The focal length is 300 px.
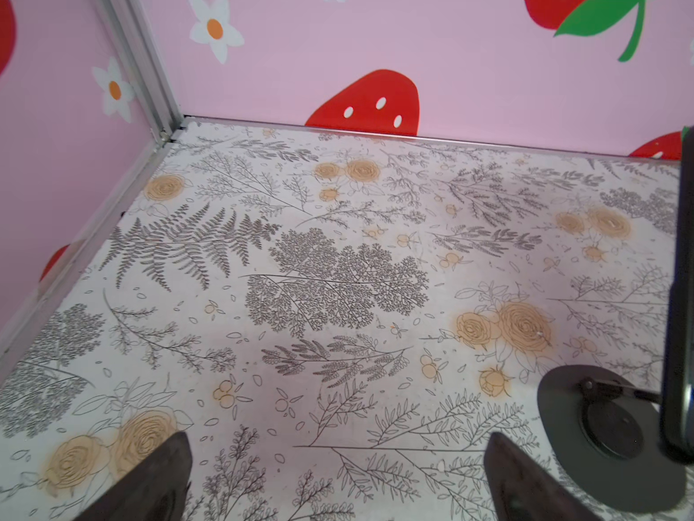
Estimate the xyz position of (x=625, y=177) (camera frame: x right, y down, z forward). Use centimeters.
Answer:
(31.0, -8.6, 34.3)

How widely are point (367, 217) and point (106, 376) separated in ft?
0.775

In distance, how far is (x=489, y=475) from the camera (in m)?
0.086

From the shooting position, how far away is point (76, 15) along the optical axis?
0.299 metres

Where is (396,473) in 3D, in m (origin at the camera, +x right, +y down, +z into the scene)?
(0.029, 0.118, 0.173)

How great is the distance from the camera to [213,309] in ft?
0.759

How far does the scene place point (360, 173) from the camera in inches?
13.35

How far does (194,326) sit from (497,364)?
22.4cm

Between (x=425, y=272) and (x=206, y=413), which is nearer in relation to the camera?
(x=206, y=413)

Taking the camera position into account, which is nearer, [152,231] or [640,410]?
[640,410]

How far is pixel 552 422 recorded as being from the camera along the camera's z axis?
19.2 cm

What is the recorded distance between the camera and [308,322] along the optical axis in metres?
0.228

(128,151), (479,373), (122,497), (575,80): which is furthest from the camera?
(128,151)

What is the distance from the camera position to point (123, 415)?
18.5 cm

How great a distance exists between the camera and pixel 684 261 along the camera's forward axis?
136 millimetres

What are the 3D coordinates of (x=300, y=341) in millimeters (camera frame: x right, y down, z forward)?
(-35, 56, 219)

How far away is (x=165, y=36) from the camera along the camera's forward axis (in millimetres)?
327

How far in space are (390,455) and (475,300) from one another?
0.129 m

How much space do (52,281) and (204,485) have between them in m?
0.229

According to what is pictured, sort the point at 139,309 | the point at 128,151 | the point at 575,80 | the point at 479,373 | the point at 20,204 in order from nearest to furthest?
1. the point at 479,373
2. the point at 139,309
3. the point at 20,204
4. the point at 575,80
5. the point at 128,151

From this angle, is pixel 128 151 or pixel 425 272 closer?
pixel 425 272

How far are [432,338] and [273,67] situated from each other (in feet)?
1.053

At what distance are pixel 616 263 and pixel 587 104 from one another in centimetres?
19.0
